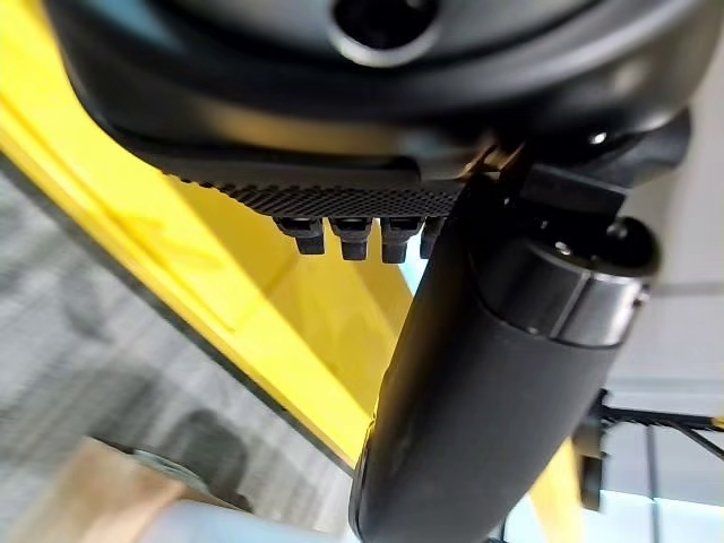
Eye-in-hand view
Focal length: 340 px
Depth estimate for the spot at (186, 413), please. About 620 mm.
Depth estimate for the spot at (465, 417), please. About 67 mm.
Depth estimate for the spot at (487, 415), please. About 65 mm.
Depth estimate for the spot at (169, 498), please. About 429 mm.
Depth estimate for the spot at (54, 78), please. About 331 mm.
